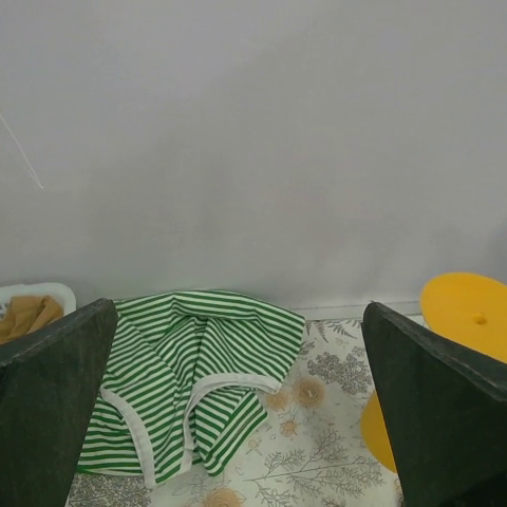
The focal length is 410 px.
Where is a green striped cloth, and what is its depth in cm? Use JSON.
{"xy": [193, 353], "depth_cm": 53.0}
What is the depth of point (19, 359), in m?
0.09
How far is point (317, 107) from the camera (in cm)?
39.6
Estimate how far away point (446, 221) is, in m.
0.53
